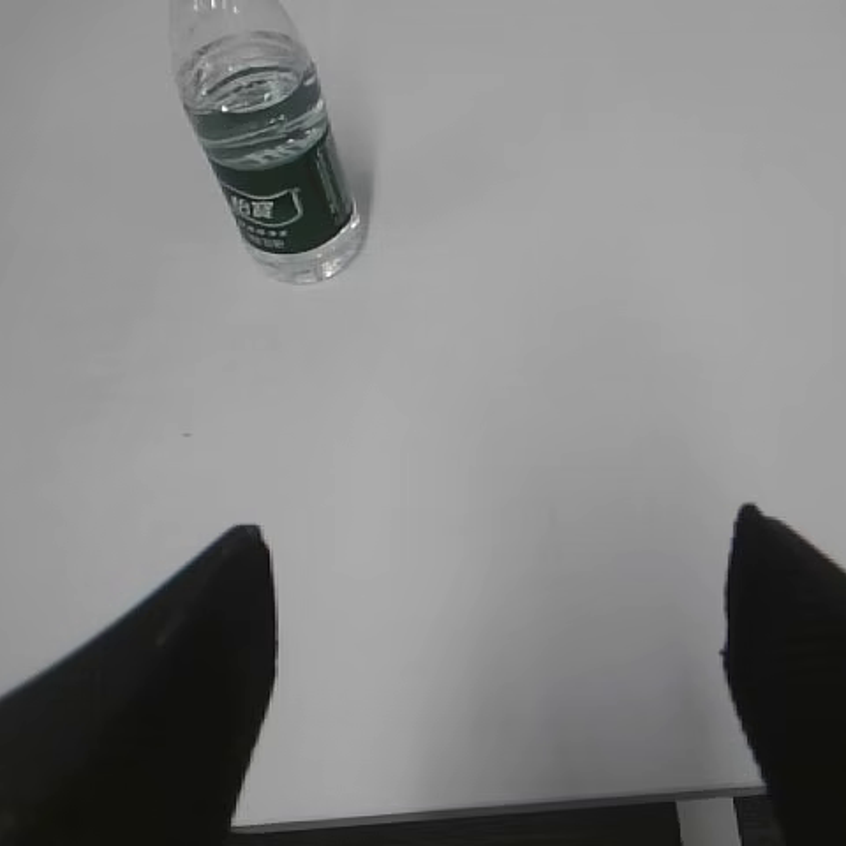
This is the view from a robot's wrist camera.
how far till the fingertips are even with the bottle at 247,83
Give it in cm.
28.0 centimetres

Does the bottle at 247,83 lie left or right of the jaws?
left

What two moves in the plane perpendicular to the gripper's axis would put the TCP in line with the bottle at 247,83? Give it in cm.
left: 9.8 centimetres, then up: 4.0 centimetres

